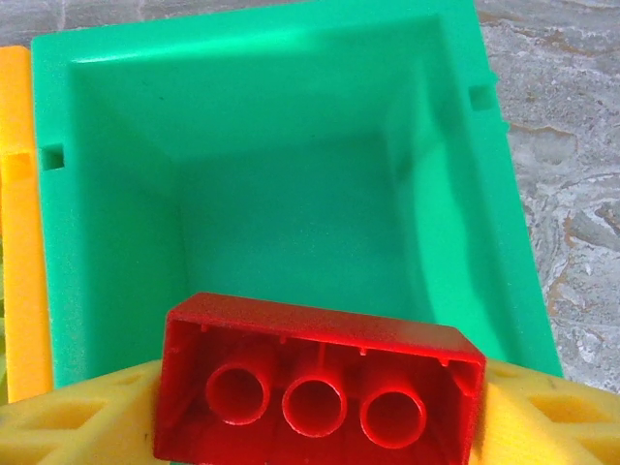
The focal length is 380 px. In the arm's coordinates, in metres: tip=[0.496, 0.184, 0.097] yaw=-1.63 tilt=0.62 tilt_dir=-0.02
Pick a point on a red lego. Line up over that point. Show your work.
Red lego: pixel (269, 383)
Where the gripper would land: (315, 376)
Error right in the picture: about -0.008 m
Error up in the picture: about 0.003 m
Picture right, in the arm's axes = (cos(yaw), sin(yaw)) = (cos(-1.63), sin(-1.63)) = (-0.059, -0.998)
Picture up, in the arm's axes = (-sin(yaw), cos(yaw)) = (0.998, -0.059)
Move = error right * picture right + error up * picture up = -0.008 * (-0.059, -0.998) + 0.003 * (0.998, -0.059) = (0.003, 0.008) m
Goal = tip + move = (0.496, 0.184) + (0.003, 0.008) = (0.499, 0.192) m
Length of the move = sqrt(0.003^2 + 0.008^2) = 0.009 m
Already lined up (within 0.02 m)? 0.009 < 0.02, so yes
